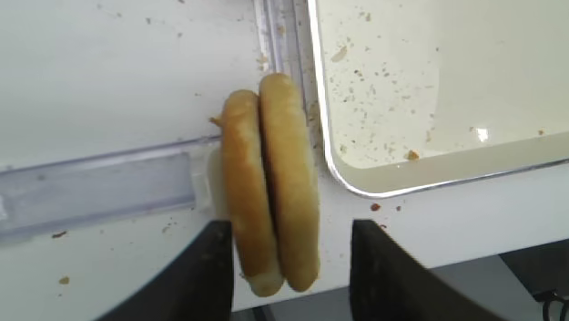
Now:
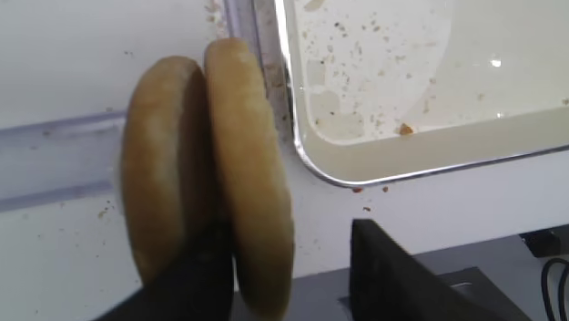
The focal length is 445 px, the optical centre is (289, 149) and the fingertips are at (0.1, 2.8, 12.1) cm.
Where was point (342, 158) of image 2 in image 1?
[363, 176]
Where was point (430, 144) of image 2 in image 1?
[433, 165]
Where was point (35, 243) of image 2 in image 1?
[109, 256]
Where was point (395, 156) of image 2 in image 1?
[406, 174]
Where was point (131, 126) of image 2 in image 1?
[227, 129]
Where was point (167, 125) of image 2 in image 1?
[253, 128]
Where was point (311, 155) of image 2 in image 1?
[338, 169]
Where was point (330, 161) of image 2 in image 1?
[354, 178]
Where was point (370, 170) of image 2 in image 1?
[386, 186]
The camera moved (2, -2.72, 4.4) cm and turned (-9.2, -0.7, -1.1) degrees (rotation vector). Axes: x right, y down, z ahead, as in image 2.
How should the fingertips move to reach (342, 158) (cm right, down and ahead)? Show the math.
In image 1: (363, 176)
Lens distortion: small
Corrected for the turn = (363, 176) rotated by (9.2, 0.7, 1.1) degrees = (369, 106)
Disparity in y = 106 - 158 = -52 px
Pixels from centre = 106 - 149 = -43 px
Depth = (focal length * move down - pixels from centre * move ahead) / disparity = (445 * (-2.72) - (-43) * 4.4) / (-52) = (-1210.4 - (-189.2)) / (-52) = -1021.2 / (-52) = 19.6 cm
Right of the camera = (x - centre x) * depth / focal length = (342 - 289) * 19.6 / 445 = 2.3 cm
Down from the camera = (y - centre y) * depth / focal length = (158 - 149) * 19.6 / 445 = 0.4 cm
Offset = (right, down, depth) - fingertips = (2.3, 0.4, 19.6) - (0.1, 2.8, 12.1) = (2.2, -2.4, 7.5) cm
Is that point where the fingertips would close? no
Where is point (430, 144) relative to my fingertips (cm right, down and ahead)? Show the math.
In image 1: (433, 165)
Lens distortion: small
Corrected for the turn = (433, 165) rotated by (9.2, 0.7, 1.1) degrees = (440, 96)
Disparity in y = 96 - 144 = -48 px
Pixels from centre = 96 - 149 = -53 px
Depth = (focal length * move down - pixels from centre * move ahead) / disparity = (445 * (-2.72) - (-53) * 4.4) / (-48) = (-1210.4 - (-233.2)) / (-48) = -977.2 / (-48) = 20.4 cm
Right of the camera = (x - centre x) * depth / focal length = (430 - 289) * 20.4 / 445 = 6.5 cm
Down from the camera = (y - centre y) * depth / focal length = (144 - 149) * 20.4 / 445 = -0.2 cm
Offset = (right, down, depth) - fingertips = (6.5, -0.2, 20.4) - (0.1, 2.8, 12.1) = (6.4, -3.0, 8.3) cm
Is that point where the fingertips would close? no
